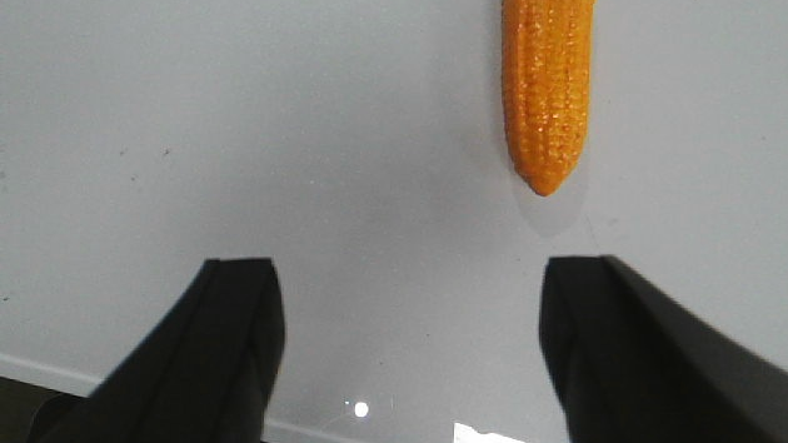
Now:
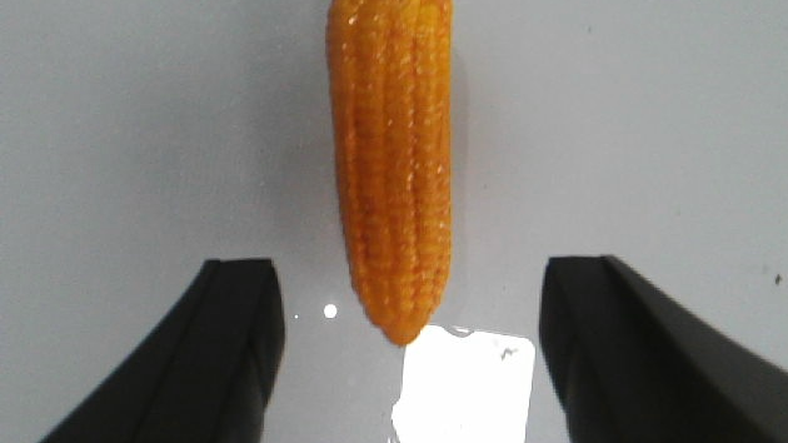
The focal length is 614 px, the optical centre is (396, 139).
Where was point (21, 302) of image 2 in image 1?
[262, 145]
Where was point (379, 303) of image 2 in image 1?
[533, 150]
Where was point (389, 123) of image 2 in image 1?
[550, 21]
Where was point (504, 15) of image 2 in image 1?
out of view
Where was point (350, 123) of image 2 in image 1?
[522, 22]
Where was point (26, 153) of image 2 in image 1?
[279, 46]
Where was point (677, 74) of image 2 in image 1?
[763, 35]
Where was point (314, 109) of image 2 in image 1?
[482, 35]
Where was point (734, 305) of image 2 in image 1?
out of view
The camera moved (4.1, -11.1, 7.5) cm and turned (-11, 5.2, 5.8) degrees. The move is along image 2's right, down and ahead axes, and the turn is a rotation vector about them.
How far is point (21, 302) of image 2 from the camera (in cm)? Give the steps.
Match in image 1: (262, 145)
Lens distortion: small
With the camera's turn undone = (262, 145) rotated by (11, -5.2, -5.8) degrees = (195, 42)
Disparity in y = 42 - 302 = -260 px
Pixels from centre = 42 - 139 = -97 px
Depth = (focal length * move down - pixels from centre * move ahead) / disparity = (614 * (-11.1) - (-97) * 7.5) / (-260) = (-6815.4 - (-727.5)) / (-260) = -6087.9 / (-260) = 23.4 cm
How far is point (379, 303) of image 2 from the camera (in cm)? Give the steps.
Match in image 1: (533, 150)
Lens distortion: small
With the camera's turn undone = (533, 150) rotated by (11, -5.2, -5.8) degrees = (472, 21)
Disparity in y = 21 - 303 = -282 px
Pixels from centre = 21 - 139 = -118 px
Depth = (focal length * move down - pixels from centre * move ahead) / disparity = (614 * (-11.1) - (-118) * 7.5) / (-282) = (-6815.4 - (-885)) / (-282) = -5930.4 / (-282) = 21.0 cm
